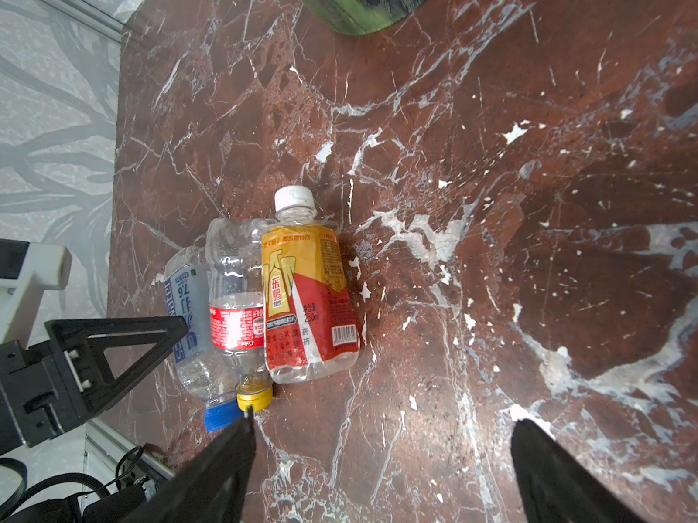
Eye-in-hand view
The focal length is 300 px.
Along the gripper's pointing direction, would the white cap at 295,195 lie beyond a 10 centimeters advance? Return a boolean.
true
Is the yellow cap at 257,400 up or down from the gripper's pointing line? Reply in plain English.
In the gripper's own frame, pointing straight at the yellow cap at 257,400 requires the gripper to move down.
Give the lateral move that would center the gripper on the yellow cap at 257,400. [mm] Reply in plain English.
The side offset from the fingertips to the yellow cap at 257,400 works out to 106 millimeters to the left.
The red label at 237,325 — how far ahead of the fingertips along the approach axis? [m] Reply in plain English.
Only counting the approach direction, the red label at 237,325 is forward of the fingertip plane by 0.13 meters.
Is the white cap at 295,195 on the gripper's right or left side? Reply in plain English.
To bring the tool in line with the white cap at 295,195, nudge it left.
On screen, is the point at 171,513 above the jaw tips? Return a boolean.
False.
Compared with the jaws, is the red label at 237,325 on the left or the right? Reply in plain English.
To center on the red label at 237,325, the arm must translate left.
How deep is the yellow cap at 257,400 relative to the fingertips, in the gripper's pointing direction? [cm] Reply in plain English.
For the fingertips to be even with the yellow cap at 257,400, the arm must advance 12 centimeters.
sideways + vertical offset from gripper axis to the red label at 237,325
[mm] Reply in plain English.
The alignment correction needed for the red label at 237,325 in the gripper's frame is 110 millimeters to the left and 59 millimeters down.
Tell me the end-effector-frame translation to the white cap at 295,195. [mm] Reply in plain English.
Measured from the fingertips in the gripper's frame, the white cap at 295,195 lies 62 millimeters to the left, 30 millimeters up and 164 millimeters forward.
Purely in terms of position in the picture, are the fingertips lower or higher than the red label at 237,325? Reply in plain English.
The fingertips are lower in the picture.
